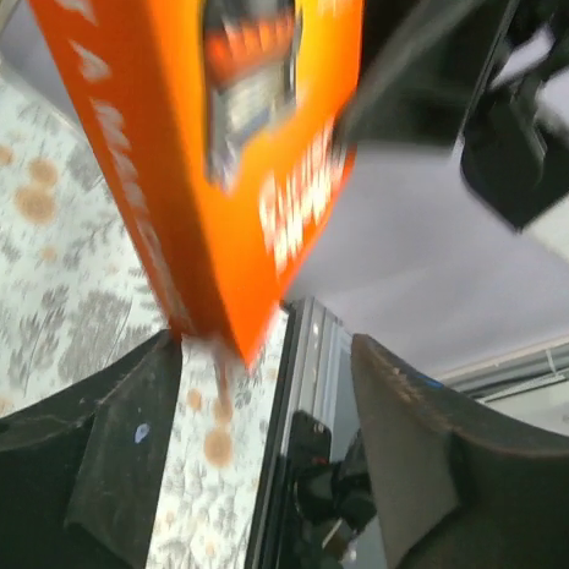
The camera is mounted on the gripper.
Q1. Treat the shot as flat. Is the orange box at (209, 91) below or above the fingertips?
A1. above

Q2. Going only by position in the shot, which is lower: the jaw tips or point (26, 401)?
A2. point (26, 401)

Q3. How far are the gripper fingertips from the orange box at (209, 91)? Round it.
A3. 3 in

